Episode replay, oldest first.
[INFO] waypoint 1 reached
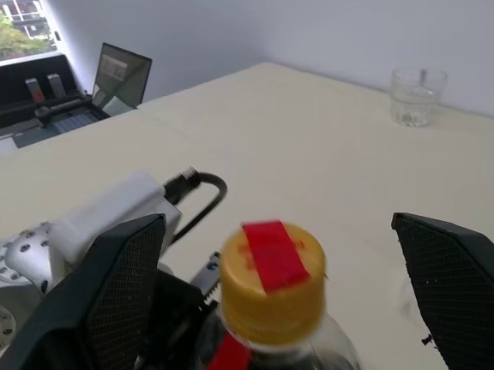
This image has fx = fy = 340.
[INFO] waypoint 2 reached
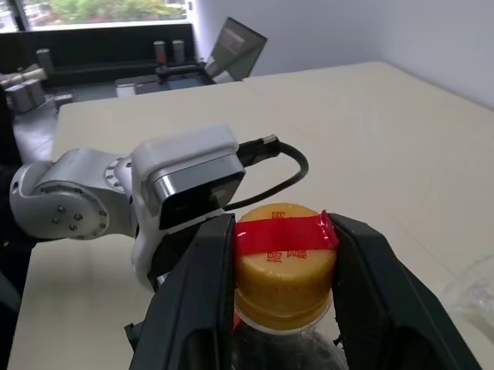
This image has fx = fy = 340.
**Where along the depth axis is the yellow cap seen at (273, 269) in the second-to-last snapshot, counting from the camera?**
It's roughly 3.2 inches from the lens.

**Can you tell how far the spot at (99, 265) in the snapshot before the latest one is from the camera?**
It's about 2.6 inches away.

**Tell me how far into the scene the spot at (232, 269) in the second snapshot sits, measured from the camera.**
I'd say 3.2 inches.

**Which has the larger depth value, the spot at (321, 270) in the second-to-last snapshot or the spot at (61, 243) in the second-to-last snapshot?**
the spot at (61, 243) in the second-to-last snapshot

